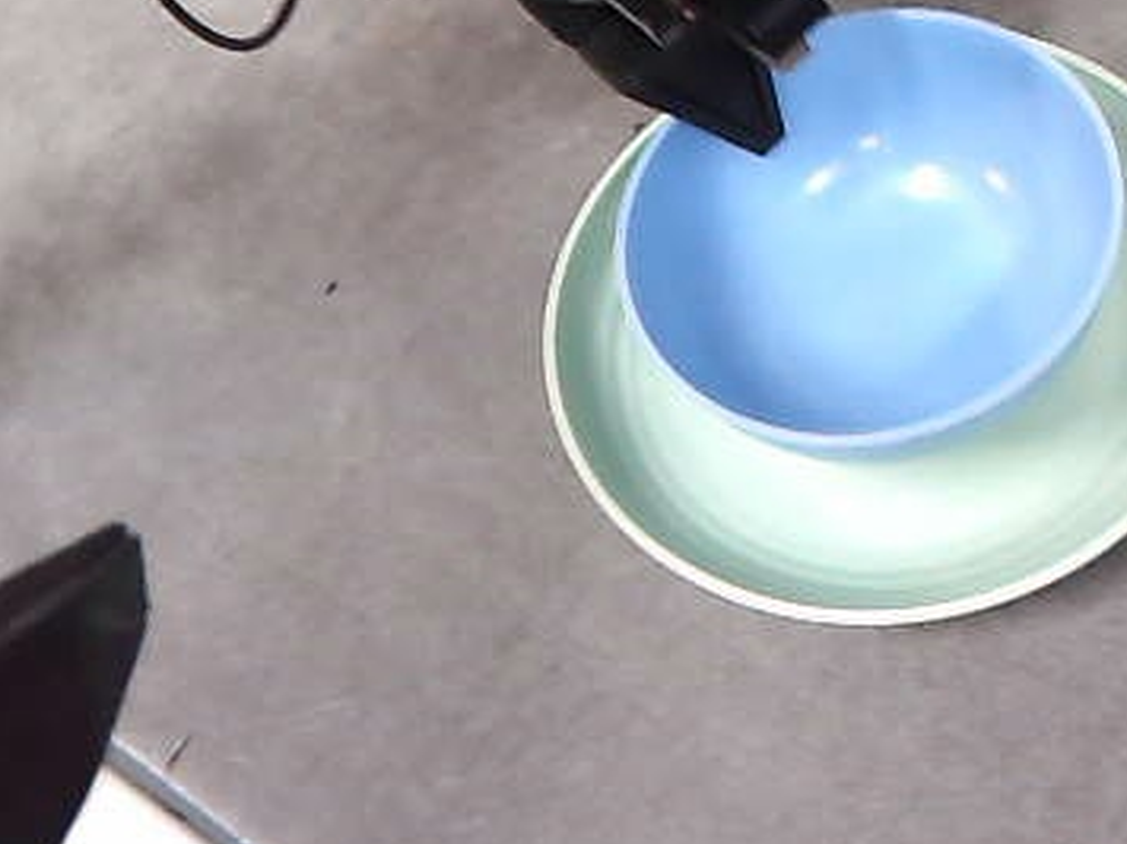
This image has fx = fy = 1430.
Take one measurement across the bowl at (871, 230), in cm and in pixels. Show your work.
Physical span: about 13.6 cm
Opposite edges: (678, 373), (1091, 95)
Span in the image = sqrt((1091 - 678)^2 + (373 - 95)^2) = 498 px
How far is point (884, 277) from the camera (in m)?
0.432
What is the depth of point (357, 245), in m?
0.506
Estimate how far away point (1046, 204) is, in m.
0.412
